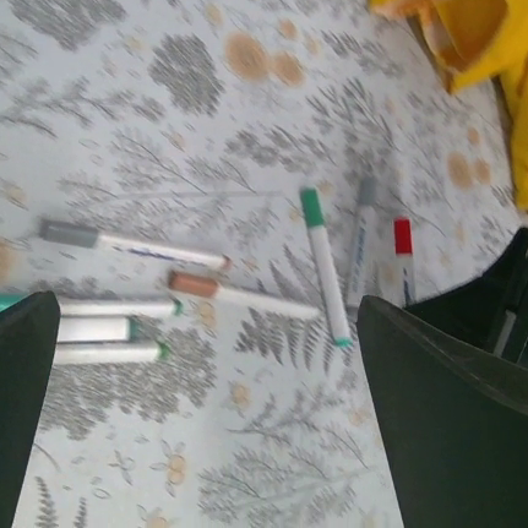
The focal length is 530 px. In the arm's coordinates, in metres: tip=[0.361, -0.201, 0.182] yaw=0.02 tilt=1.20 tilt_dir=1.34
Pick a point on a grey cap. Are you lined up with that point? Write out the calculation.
Grey cap: at (61, 233)
Spot straight below the gripper: (47, 339)
Error right in the image ≈ 0.002 m
Error up in the image ≈ 0.060 m
Image right, in the arm's axes = (cos(yaw), sin(yaw)) = (cos(0.02), sin(0.02)) = (1.000, 0.020)
Image up, in the arm's axes = (-sin(yaw), cos(yaw)) = (-0.020, 1.000)
Move = error right × image right + error up × image up = 0.002 × (1.000, 0.020) + 0.060 × (-0.020, 1.000) = (0.001, 0.060) m
Target = tip + move = (0.361, -0.201) + (0.001, 0.060) = (0.362, -0.141) m
Distance to move = √(0.001² + 0.060²) = 0.060 m
Lined up (within 0.02 m)? 0.060 ≥ 0.02, so no
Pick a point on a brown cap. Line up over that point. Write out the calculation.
Brown cap: at (188, 283)
Spot straight below the gripper: (47, 339)
Error right in the image ≈ 0.084 m
Error up in the image ≈ 0.038 m
Image right, in the arm's axes = (cos(yaw), sin(yaw)) = (cos(0.02), sin(0.02)) = (1.000, 0.020)
Image up, in the arm's axes = (-sin(yaw), cos(yaw)) = (-0.020, 1.000)
Move = error right × image right + error up × image up = 0.084 × (1.000, 0.020) + 0.038 × (-0.020, 1.000) = (0.083, 0.040) m
Target = tip + move = (0.361, -0.201) + (0.083, 0.040) = (0.444, -0.161) m
Distance to move = √(0.083² + 0.040²) = 0.092 m
Lined up before the move (within 0.02 m)? 0.092 ≥ 0.02, so no
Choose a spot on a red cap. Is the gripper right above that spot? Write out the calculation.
Red cap: at (401, 227)
Spot straight below the gripper: (47, 339)
Error right in the image ≈ 0.288 m
Error up in the image ≈ 0.105 m
Image right, in the arm's axes = (cos(yaw), sin(yaw)) = (cos(0.02), sin(0.02)) = (1.000, 0.020)
Image up, in the arm's axes = (-sin(yaw), cos(yaw)) = (-0.020, 1.000)
Move = error right × image right + error up × image up = 0.288 × (1.000, 0.020) + 0.105 × (-0.020, 1.000) = (0.286, 0.111) m
Target = tip + move = (0.361, -0.201) + (0.286, 0.111) = (0.647, -0.090) m
Distance to move = √(0.286² + 0.111²) = 0.307 m
Lined up (within 0.02 m)? 0.307 ≥ 0.02, so no
